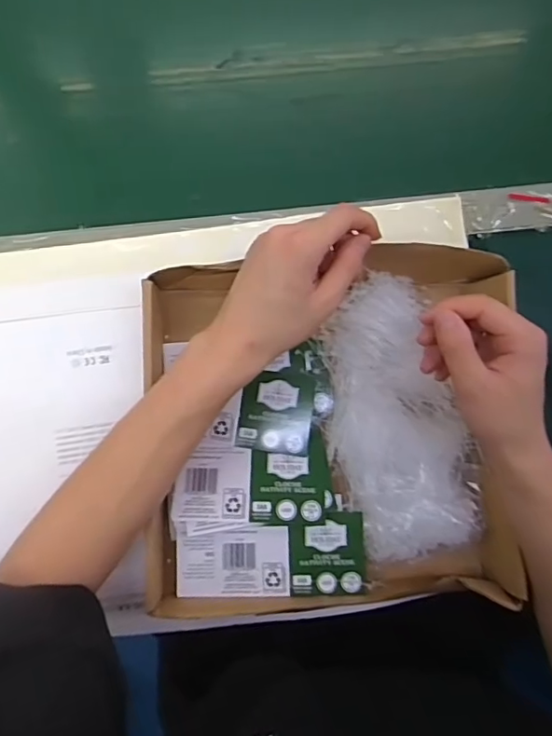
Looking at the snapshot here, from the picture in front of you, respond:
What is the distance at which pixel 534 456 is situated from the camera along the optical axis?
1.247 feet

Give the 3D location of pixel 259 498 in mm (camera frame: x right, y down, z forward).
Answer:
(-14, 110, 451)

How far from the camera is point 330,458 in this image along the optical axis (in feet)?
1.521

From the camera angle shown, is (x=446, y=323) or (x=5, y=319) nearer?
(x=446, y=323)

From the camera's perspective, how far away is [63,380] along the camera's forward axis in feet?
1.590

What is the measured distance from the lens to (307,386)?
46.5cm

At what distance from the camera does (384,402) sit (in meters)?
0.452

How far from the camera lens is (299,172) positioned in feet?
2.593

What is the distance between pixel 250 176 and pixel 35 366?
48.4 cm

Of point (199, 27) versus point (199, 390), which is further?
point (199, 27)

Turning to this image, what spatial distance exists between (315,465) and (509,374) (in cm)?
17.4

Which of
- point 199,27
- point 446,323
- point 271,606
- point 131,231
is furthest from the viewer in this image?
point 199,27

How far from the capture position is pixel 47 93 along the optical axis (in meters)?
0.795

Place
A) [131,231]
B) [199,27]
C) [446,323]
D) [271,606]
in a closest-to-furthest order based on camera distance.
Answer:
1. [446,323]
2. [271,606]
3. [131,231]
4. [199,27]

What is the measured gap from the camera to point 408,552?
45.6cm

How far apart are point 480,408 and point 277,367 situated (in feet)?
0.587

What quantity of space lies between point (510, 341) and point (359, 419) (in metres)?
0.139

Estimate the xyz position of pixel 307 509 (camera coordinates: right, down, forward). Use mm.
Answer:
(26, 117, 447)

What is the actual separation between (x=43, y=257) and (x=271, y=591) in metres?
0.357

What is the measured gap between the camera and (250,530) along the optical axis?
1.486 feet

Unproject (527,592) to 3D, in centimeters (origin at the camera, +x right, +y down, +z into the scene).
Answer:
(19.9, 17.7, 42.5)

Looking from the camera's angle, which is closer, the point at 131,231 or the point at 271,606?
the point at 271,606

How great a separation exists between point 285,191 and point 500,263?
0.448 metres
